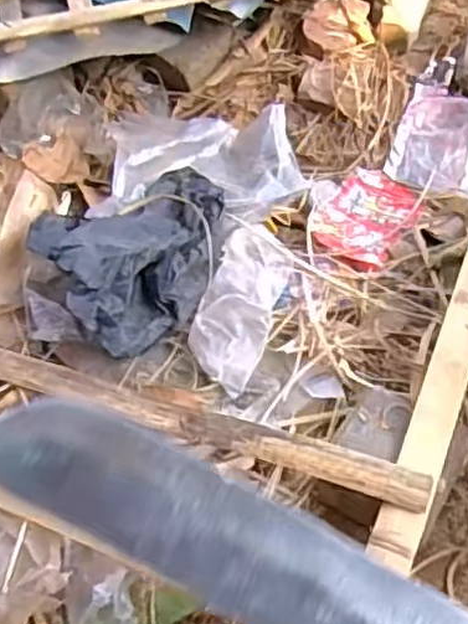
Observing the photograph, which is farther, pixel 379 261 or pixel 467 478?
pixel 379 261

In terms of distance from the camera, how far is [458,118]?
38.29 inches

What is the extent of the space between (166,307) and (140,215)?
161 mm

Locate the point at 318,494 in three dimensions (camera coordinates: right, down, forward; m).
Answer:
(0.074, 0.158, 0.684)

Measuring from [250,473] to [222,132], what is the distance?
0.492 meters

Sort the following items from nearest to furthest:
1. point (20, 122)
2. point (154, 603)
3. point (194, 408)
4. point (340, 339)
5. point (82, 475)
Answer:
point (82, 475) → point (154, 603) → point (194, 408) → point (340, 339) → point (20, 122)

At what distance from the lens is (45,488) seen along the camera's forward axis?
0.927 feet

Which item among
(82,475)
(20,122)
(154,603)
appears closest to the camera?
(82,475)

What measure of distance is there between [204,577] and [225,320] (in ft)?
1.686

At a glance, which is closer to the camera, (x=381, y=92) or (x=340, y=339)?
(x=340, y=339)

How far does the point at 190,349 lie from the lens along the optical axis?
0.781 m

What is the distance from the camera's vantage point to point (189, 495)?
276 mm

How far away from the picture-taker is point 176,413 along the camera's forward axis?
694 mm

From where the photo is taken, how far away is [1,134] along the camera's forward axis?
3.158ft

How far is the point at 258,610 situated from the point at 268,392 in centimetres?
48.0

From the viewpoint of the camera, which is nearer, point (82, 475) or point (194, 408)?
point (82, 475)

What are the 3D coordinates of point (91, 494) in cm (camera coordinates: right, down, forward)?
(-5.0, 6.4, 28.0)

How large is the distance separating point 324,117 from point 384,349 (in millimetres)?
393

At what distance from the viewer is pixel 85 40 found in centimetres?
92.0

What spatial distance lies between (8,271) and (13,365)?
136mm

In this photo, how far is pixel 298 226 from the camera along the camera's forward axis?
92.2 centimetres

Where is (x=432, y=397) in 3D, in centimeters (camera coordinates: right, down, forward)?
(16.9, 7.2, 65.1)

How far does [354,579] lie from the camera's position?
0.849 feet
